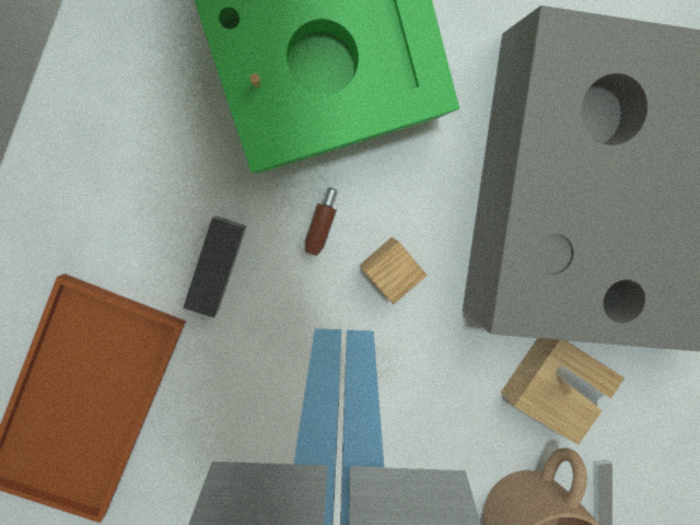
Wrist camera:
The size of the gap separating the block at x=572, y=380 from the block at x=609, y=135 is 0.007 m.
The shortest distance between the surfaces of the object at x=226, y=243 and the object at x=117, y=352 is 0.015 m.
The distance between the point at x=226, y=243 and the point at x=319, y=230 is 0.067 m.
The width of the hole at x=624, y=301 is 0.031 m.
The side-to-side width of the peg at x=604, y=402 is 0.009 m.
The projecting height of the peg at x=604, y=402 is 0.058 m.
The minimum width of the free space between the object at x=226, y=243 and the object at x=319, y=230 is 0.044 m.
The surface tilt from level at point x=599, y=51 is 0°.
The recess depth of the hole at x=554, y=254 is 0.004 m.
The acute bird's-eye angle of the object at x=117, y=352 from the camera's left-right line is 66°.
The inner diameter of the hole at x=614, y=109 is 0.045 m.
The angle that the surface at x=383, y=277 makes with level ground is 0°.
